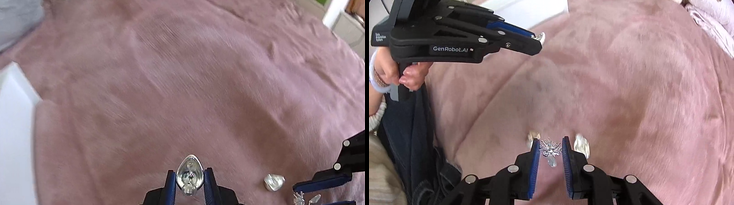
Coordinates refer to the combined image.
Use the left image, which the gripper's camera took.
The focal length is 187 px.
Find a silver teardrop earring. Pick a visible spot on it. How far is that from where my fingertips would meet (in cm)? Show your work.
Where the fingertips would meet: at (186, 177), depth ≈ 13.1 cm
Silver teardrop earring: at (190, 177), depth ≈ 12.3 cm
Forward = object depth - fingertip depth = 12.3 - 13.1 = -0.8 cm
Right of the fingertips ≈ 0.3 cm
Down from the fingertips ≈ -0.2 cm
Straight-line distance = √(forward² + right² + down²) = √((-0.8)² + 0.3² + (-0.2)²) = 0.9 cm
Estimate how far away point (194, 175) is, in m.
0.12
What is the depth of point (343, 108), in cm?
29.6
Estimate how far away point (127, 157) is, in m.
0.21
